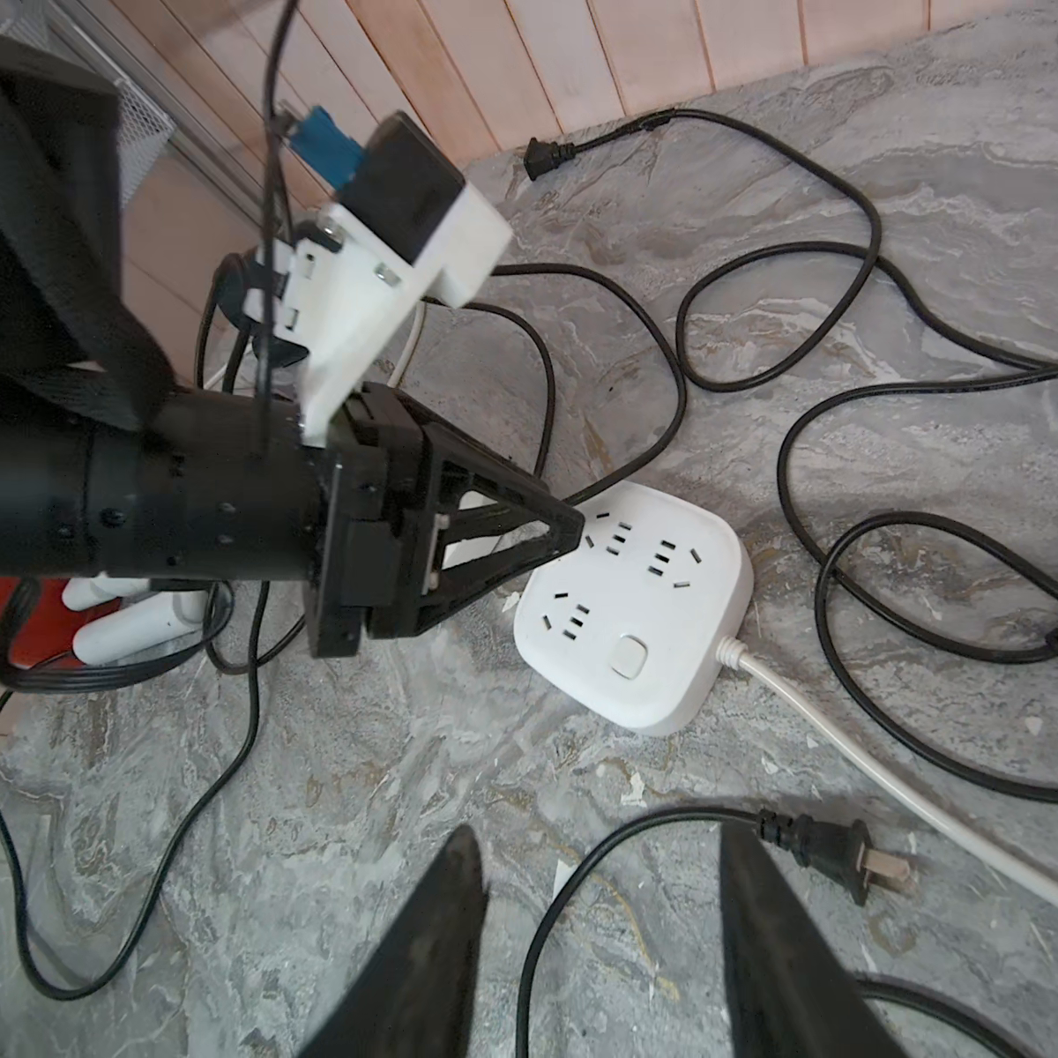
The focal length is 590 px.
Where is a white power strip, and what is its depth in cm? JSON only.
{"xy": [623, 614], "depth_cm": 26.9}
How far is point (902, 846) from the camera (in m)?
0.219
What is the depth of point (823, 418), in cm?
29.8
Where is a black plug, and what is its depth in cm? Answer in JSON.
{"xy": [547, 156], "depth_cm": 47.7}
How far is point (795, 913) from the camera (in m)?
0.076
